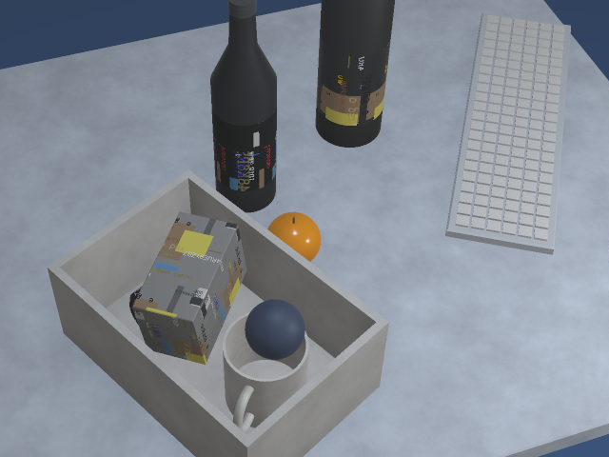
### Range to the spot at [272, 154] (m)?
About 1.28 m

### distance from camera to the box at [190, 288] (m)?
About 1.07 m

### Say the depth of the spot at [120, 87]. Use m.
About 1.48 m

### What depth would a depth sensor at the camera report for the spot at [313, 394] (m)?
About 1.04 m

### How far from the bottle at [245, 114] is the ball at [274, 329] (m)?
About 0.28 m

